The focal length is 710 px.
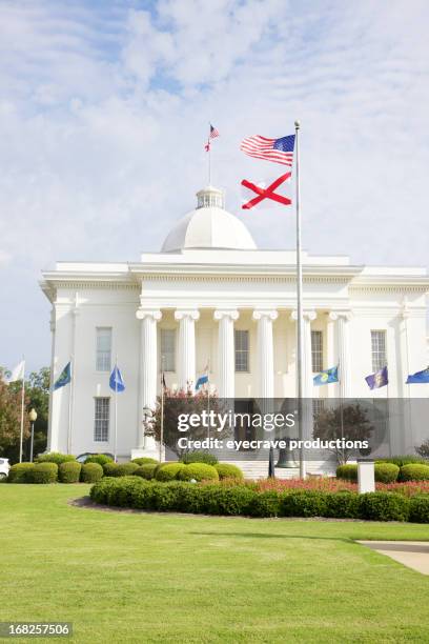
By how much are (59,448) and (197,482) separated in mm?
26559

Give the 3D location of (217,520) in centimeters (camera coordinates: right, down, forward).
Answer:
(6, 480, 1719)

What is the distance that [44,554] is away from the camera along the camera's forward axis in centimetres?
1182

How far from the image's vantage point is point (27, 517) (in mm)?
18094

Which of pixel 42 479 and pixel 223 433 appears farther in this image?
pixel 223 433

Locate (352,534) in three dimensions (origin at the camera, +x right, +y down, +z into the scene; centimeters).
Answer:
(281, 431, 1443)

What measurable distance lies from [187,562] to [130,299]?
38628 millimetres

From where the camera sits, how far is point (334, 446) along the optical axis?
110ft

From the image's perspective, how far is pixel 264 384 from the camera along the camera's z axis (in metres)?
45.8

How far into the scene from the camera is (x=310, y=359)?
153 ft

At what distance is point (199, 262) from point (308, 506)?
105 feet

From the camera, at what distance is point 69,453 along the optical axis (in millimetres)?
46031

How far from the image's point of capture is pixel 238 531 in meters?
14.8

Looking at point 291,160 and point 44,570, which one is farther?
point 291,160

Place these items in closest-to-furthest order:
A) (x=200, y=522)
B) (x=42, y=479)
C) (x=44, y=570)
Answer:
(x=44, y=570) → (x=200, y=522) → (x=42, y=479)

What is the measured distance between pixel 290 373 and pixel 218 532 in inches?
1326

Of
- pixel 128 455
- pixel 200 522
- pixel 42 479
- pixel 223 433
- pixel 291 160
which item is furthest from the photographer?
pixel 128 455

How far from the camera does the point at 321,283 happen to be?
47.1m

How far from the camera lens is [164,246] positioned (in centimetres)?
5631

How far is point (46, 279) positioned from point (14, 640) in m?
42.5

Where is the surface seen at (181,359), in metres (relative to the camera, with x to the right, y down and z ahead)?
(-2.15, 2.42, 46.09)

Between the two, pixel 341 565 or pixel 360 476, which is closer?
pixel 341 565

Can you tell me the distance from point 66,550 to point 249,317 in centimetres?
3690
